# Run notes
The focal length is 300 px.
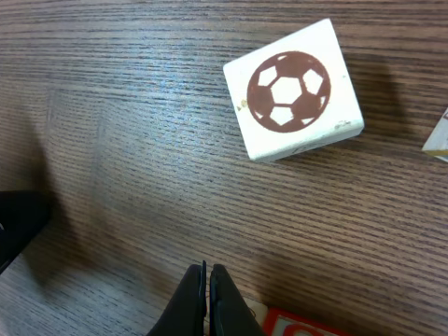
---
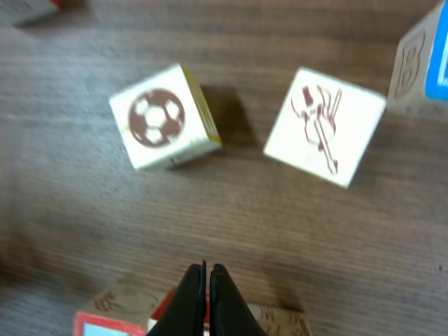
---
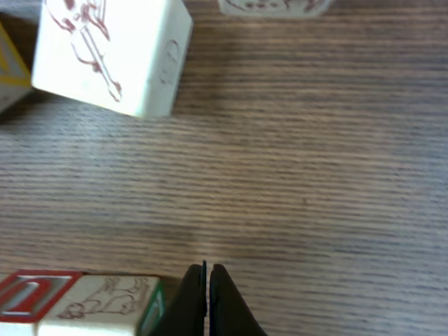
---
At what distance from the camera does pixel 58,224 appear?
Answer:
approx. 110 millimeters
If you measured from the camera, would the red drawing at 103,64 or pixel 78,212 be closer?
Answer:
the red drawing at 103,64
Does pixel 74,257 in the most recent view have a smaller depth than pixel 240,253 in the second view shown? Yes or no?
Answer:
yes
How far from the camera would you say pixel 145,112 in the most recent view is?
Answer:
approx. 71 millimeters
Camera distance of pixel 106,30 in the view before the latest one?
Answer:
approx. 140 millimeters
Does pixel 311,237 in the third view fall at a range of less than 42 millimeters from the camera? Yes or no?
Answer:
no
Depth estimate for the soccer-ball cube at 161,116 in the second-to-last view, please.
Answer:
approx. 106 millimeters
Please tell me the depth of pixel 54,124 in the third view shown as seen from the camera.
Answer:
approx. 102 millimeters
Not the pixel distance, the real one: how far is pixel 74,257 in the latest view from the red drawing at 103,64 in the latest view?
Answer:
approx. 79 millimeters
